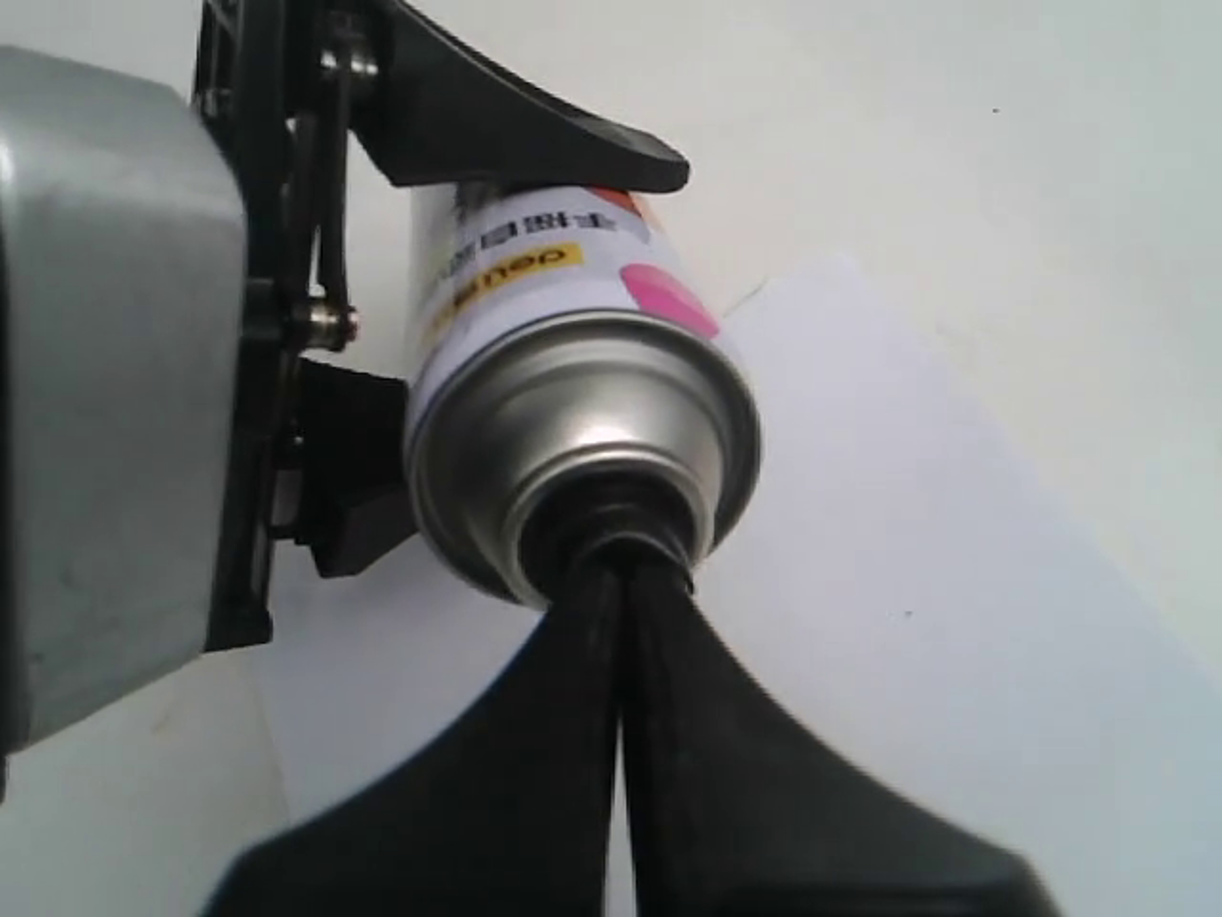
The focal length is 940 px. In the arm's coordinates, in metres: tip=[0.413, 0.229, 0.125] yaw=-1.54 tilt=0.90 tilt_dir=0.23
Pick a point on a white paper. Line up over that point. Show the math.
White paper: at (915, 572)
Spot straight below the gripper: (727, 818)
Error right in the image ≈ 0.053 m
Error up in the image ≈ 0.061 m
Image right, in the arm's axes = (cos(yaw), sin(yaw)) = (cos(-1.54), sin(-1.54)) = (0.031, -1.000)
Image up, in the arm's axes = (-sin(yaw), cos(yaw)) = (1.000, 0.031)
Move = error right × image right + error up × image up = 0.053 × (0.031, -1.000) + 0.061 × (1.000, 0.031) = (0.063, -0.051) m
New position = tip + move = (0.413, 0.229) + (0.063, -0.051) = (0.476, 0.178) m
Distance to move = √(0.063² + (-0.051)²) = 0.081 m
Lined up before moving (within 0.02 m)? 0.081 ≥ 0.02, so no
